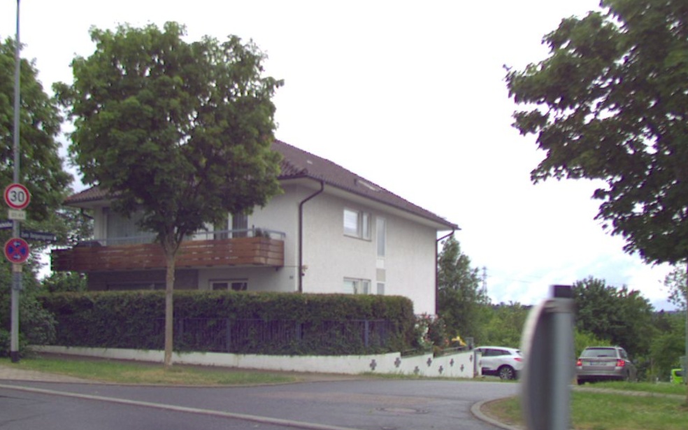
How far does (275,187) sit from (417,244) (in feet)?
64.5

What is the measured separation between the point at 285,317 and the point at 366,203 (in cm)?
1051

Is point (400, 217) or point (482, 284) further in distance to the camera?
point (482, 284)

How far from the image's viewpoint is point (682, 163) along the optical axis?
10778 mm

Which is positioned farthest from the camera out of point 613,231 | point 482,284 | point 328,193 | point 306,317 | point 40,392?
point 482,284

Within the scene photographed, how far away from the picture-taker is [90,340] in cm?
2216

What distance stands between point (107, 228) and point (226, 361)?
498 inches

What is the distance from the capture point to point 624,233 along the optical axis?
11487 mm

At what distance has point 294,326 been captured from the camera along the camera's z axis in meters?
19.2

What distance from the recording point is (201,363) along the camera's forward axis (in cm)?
1993

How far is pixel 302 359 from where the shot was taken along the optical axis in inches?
746

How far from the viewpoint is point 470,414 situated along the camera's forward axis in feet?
32.1

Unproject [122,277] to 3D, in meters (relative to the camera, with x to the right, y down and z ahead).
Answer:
(-9.11, 2.45, 27.82)

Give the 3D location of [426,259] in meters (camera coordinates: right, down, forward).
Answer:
(4.22, 2.30, 36.84)

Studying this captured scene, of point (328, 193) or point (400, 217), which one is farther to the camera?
point (400, 217)

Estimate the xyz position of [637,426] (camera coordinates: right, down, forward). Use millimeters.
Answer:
(3257, 2314, 7989)

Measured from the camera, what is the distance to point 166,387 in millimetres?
12926

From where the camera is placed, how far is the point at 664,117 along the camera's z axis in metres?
10.6

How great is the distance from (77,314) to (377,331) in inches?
400

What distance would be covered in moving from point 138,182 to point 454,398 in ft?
25.1

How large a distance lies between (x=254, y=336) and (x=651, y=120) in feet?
38.3

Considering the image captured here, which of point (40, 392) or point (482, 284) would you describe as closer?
point (40, 392)

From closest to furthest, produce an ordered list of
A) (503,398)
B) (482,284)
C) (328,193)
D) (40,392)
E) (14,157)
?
(40,392) → (503,398) → (14,157) → (328,193) → (482,284)
